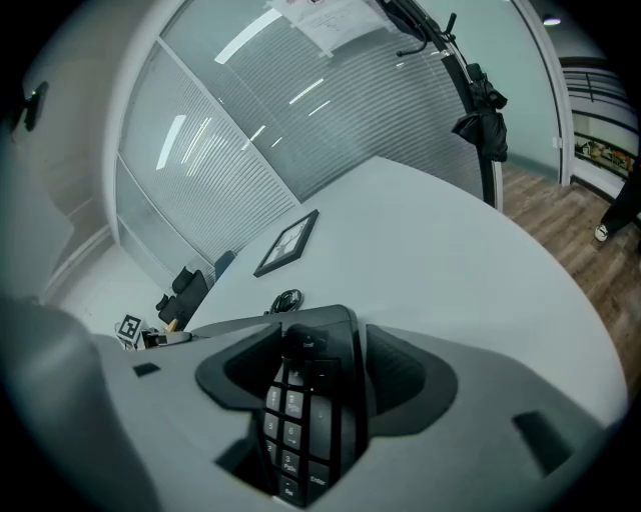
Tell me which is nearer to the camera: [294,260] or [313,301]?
[313,301]

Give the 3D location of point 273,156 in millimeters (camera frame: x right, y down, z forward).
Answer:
(-237, -466, 655)

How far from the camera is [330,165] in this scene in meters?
0.656

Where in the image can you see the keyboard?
(300, 419)

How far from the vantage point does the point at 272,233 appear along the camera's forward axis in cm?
64.6

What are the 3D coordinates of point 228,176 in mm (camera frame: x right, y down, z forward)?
(-529, -422, 725)

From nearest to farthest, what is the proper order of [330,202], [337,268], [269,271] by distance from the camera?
[337,268]
[269,271]
[330,202]

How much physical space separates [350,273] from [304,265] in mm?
100

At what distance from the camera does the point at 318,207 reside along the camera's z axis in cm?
47.6

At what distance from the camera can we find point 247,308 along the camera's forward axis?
259 mm

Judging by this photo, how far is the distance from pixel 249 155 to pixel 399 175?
28.61 inches

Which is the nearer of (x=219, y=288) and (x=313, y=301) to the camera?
(x=313, y=301)

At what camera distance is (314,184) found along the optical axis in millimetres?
724

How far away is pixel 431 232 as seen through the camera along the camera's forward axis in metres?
0.131

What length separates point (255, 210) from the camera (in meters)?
0.845

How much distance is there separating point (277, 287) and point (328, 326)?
6.58 inches

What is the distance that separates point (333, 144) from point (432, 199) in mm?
604

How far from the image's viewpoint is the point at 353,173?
22.38 inches
